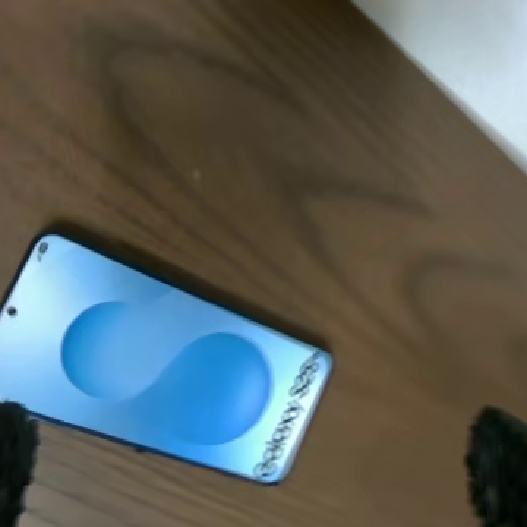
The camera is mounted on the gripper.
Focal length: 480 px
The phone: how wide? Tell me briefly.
The physical width of the phone comes out to 72 mm.
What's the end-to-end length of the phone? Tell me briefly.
Judging from the image, the phone is about 154 mm long.
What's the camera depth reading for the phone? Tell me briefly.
The distance from the camera to the phone is 208 mm.
